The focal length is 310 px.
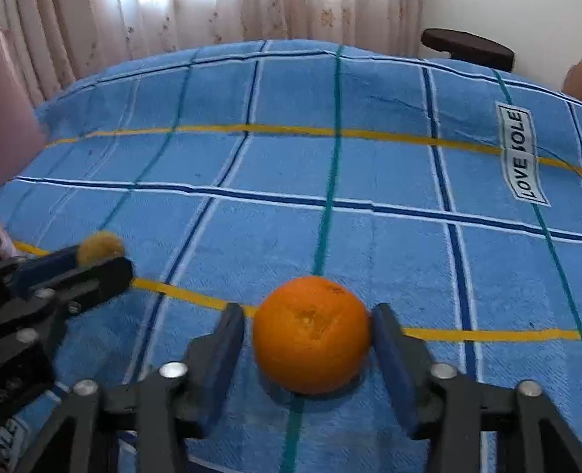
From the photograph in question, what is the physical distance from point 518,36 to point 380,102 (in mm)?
2193

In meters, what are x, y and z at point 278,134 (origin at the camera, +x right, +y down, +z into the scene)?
(-0.010, -0.084, 0.244)

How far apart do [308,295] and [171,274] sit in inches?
3.55

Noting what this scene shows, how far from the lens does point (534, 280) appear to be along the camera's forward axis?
135 millimetres

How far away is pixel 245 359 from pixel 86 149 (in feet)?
1.001

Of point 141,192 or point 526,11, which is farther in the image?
point 526,11

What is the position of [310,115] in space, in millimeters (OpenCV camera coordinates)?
(15, -100, 243)

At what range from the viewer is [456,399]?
0.061 m

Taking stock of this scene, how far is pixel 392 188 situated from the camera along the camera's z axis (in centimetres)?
19.4

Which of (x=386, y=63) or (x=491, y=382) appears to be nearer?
(x=491, y=382)

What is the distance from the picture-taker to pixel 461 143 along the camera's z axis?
21.1 centimetres

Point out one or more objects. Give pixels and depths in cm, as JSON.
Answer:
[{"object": "orange", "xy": [312, 335], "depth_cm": 10.0}]

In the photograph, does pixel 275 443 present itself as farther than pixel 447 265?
No

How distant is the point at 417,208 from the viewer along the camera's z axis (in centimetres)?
18.1

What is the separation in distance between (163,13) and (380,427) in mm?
1211

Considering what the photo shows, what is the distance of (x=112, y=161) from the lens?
0.258m

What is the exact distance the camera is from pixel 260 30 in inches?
43.04

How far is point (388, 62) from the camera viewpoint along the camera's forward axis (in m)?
0.223
